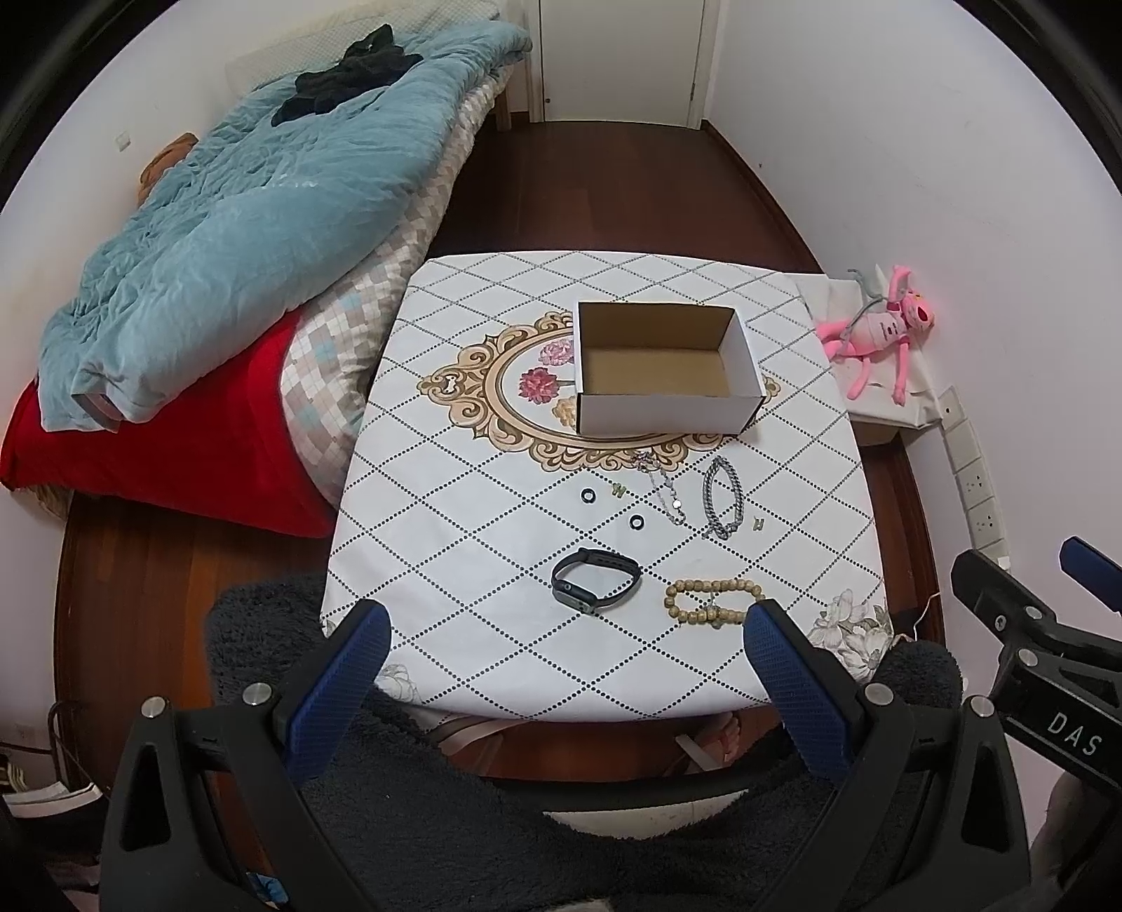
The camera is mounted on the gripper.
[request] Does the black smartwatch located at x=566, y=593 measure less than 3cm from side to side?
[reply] Nope.
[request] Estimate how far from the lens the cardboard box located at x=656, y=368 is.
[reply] 46.6cm.
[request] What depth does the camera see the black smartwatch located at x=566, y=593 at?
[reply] 36.1cm.
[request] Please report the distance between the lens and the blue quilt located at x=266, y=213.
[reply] 38.8cm.
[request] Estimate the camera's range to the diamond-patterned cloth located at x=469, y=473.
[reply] 41.8cm.
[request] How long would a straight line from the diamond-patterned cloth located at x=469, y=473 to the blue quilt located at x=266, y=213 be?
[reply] 45.9cm.
